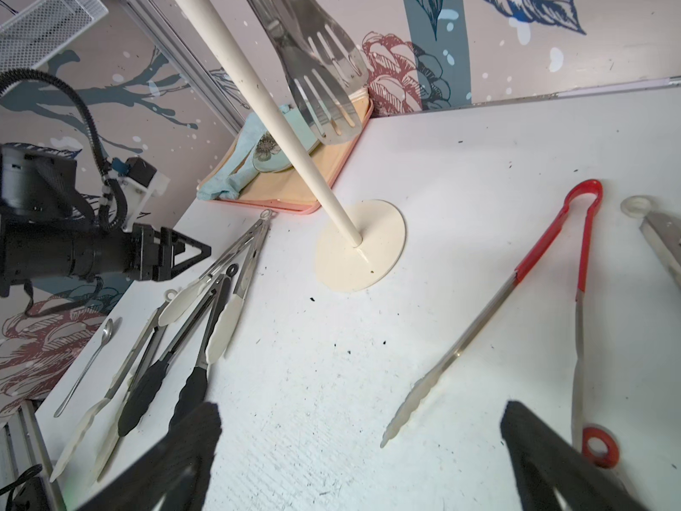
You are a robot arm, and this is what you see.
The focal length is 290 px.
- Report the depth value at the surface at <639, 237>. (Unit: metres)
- 0.240 metres.
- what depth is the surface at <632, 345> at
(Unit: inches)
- 8.2 inches.
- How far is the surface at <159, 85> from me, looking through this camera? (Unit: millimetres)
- 695 millimetres.
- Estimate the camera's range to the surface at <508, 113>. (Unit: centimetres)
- 38.9 centimetres.
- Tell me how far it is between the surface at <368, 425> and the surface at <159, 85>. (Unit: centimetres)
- 80.6 centimetres.
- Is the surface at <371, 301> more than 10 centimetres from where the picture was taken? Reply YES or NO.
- YES.
